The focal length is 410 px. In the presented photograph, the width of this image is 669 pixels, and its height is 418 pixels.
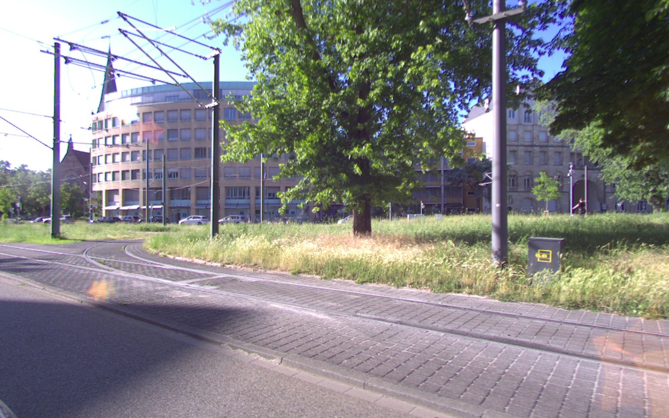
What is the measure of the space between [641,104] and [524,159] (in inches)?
2739

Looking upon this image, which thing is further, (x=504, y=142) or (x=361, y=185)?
(x=361, y=185)

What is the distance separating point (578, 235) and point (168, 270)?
11.4 metres

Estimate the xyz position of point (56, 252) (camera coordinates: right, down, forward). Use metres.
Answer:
(-11.55, 1.75, 16.59)

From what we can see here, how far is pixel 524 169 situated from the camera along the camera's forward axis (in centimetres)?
7300

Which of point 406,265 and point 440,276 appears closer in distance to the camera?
point 440,276

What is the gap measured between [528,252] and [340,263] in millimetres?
3995

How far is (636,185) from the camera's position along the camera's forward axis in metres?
47.2

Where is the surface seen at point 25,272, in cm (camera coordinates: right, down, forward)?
(-796, 159, 1027)

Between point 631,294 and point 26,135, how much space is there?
2735cm

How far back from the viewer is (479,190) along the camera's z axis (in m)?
70.8

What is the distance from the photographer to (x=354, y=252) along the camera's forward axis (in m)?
9.77

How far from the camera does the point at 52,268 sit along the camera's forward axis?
11.0 meters

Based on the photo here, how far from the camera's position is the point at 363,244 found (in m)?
11.0

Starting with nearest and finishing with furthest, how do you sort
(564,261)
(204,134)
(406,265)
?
(564,261), (406,265), (204,134)

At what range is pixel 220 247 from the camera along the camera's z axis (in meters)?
13.1

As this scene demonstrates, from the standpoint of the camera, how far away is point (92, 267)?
11495mm

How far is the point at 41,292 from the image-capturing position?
787 cm

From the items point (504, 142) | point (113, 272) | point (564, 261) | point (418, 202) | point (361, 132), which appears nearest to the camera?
point (564, 261)

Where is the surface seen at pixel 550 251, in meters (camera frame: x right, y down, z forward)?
(3.88, 0.75, 7.45)

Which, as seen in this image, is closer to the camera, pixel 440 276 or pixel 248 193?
pixel 440 276

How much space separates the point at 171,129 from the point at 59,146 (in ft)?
179

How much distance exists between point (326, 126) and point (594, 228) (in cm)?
866
